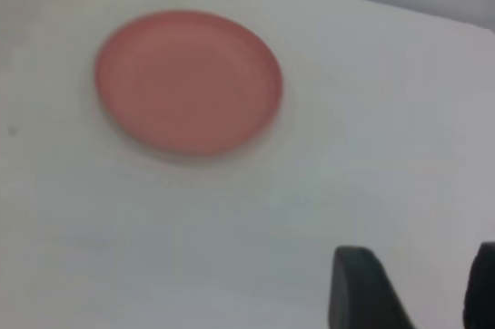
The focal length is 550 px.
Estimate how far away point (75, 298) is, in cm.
46.1
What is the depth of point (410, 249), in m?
0.51
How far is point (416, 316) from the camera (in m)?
0.47
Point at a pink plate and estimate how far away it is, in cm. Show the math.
Pixel: (189, 81)
Edges: (96, 71), (281, 94)
Span in the image = √((281 - 96)² + (94 - 71)²) = 186 px
Real span ≈ 20.2 cm
Distance = focal length · real span / span in the image = 550 · 20.2 / 186 = 59.7 cm
